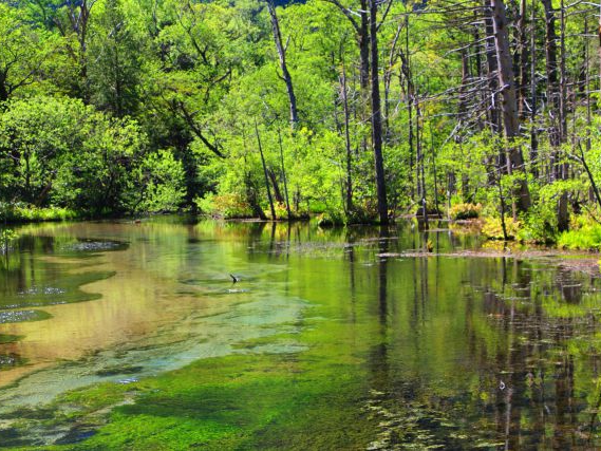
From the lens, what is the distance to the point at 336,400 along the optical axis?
21.7ft

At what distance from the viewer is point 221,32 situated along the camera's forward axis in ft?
184

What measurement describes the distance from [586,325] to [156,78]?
4364 cm

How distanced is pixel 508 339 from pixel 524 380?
183cm

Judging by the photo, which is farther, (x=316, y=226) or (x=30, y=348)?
(x=316, y=226)

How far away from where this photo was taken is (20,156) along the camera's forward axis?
43.1 metres

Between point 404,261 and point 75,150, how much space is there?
106 ft

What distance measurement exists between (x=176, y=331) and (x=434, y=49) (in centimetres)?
2609

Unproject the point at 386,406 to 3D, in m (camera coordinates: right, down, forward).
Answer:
(0.77, 1.62, 6.40)

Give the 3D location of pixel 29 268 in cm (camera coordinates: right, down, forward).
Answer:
(-702, 112, 1831)

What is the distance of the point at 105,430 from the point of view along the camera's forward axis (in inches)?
238

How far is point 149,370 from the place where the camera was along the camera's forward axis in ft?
26.5

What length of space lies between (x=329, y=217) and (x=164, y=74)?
976 inches

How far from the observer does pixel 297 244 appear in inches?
909

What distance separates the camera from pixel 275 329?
1027 cm

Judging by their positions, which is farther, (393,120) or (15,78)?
(15,78)

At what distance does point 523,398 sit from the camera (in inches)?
252

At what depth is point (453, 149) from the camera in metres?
24.1

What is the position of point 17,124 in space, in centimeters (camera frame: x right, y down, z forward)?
(-1690, -605, 4228)

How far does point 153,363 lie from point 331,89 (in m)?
40.7

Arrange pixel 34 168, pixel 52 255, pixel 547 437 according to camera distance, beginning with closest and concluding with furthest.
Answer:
1. pixel 547 437
2. pixel 52 255
3. pixel 34 168

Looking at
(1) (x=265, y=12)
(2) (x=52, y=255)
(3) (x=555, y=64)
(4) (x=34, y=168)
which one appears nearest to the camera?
(2) (x=52, y=255)
